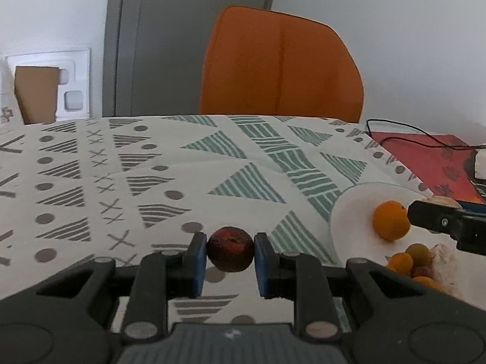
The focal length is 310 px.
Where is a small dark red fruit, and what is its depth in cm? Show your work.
Position in the image: (231, 249)
Endpoints: (230, 226), (230, 272)
Span in the image = 272 - 226 = 46 px
True span ≈ 2.1 cm
Distance = focal length · true span / span in the image = 310 · 2.1 / 46 = 14.2 cm
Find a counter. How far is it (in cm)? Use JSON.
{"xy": [78, 181], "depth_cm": 28.1}
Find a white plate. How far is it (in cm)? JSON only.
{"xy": [353, 206], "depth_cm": 28.4}
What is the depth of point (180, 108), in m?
1.699
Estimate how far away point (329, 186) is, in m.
0.360
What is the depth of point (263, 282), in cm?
10.1
